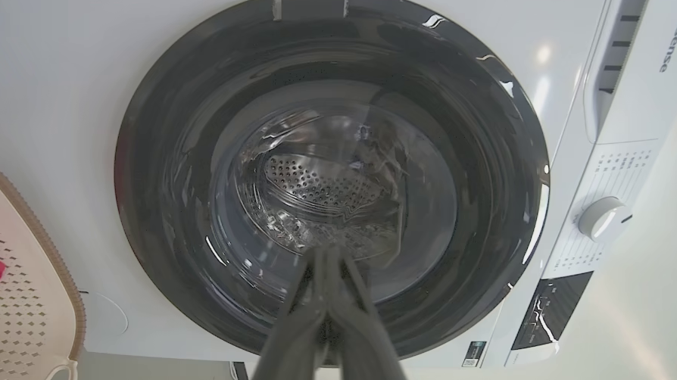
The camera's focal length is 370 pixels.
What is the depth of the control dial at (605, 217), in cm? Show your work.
Actual size ~ 5.0 cm
Opposite edges: (590, 237), (619, 201)
Size in the image = sqrt((619 - 590)**2 + (237 - 201)**2) = 46 px
Distance from the camera = focal length * actual size / size in the image = 370 * 5.0 / 46 = 40.2 cm
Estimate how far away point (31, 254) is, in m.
0.422
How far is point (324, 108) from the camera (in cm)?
39.4
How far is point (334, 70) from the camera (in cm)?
34.6
